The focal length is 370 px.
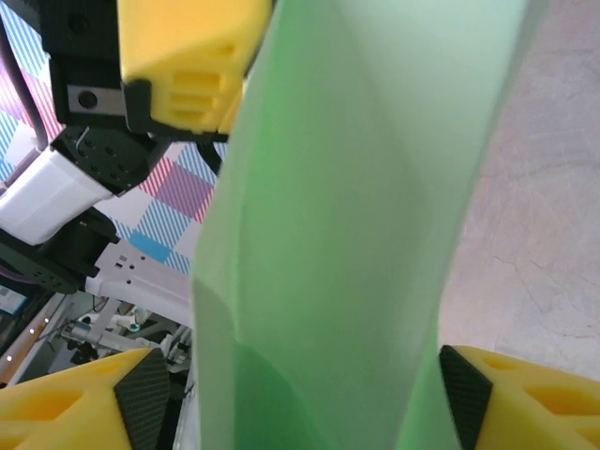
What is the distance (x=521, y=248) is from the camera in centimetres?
36.6

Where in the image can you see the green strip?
(355, 187)

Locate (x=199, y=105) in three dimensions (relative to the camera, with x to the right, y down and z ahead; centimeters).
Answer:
(-2.4, -3.0, 9.1)

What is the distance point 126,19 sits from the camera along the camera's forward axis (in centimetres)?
7.0

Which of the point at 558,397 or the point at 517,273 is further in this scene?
the point at 517,273

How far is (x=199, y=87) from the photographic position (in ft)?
0.265

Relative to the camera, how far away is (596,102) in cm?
37.9

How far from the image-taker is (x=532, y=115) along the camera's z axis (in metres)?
0.447

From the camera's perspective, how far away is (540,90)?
1.507 ft

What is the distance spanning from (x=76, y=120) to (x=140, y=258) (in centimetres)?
34.2

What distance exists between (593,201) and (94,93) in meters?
0.394

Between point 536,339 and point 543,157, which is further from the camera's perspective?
point 543,157

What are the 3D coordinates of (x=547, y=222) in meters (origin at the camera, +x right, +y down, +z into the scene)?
(0.245, -0.004, 0.356)

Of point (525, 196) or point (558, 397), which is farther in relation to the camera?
point (525, 196)

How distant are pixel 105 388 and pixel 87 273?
391 millimetres

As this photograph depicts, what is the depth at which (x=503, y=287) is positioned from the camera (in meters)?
0.360

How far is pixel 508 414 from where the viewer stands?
0.062m

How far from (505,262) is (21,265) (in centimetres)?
50.2
